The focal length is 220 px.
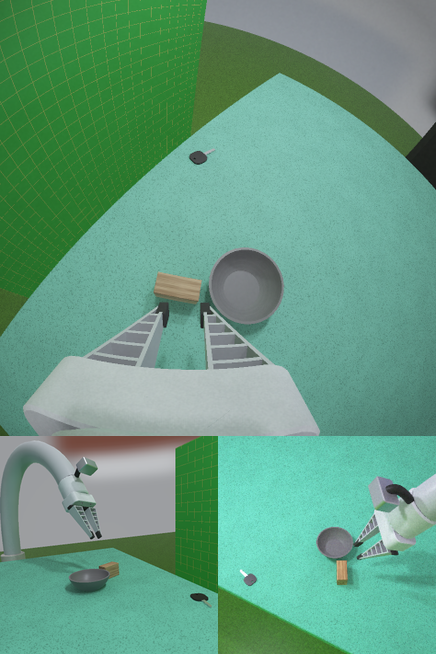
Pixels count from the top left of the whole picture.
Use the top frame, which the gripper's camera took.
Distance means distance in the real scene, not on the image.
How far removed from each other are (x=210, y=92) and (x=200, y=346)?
1804mm

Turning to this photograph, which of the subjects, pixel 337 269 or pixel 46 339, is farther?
pixel 337 269

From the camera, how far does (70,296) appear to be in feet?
0.718

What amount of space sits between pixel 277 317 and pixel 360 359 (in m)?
0.174

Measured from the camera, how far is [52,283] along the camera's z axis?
0.720 ft

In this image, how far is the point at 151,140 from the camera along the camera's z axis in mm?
873

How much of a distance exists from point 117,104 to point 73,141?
0.184 meters

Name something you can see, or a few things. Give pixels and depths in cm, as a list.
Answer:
- key [200, 156]: 36.2 cm
- bowl [245, 285]: 26.9 cm
- block [177, 288]: 22.4 cm

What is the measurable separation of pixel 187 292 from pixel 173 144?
3.231 feet

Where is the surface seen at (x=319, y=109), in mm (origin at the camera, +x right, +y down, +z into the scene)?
(317, -327, 561)

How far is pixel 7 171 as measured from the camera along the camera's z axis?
0.346 meters

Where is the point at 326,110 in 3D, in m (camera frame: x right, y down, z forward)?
(0.346, -0.332, 0.570)

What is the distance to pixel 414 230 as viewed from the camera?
0.403 m

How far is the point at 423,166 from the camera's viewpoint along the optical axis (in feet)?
2.986

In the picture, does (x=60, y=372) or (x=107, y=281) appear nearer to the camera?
(x=60, y=372)

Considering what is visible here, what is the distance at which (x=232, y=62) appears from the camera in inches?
81.17

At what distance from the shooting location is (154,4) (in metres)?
0.397

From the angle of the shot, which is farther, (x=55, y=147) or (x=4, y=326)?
(x=4, y=326)
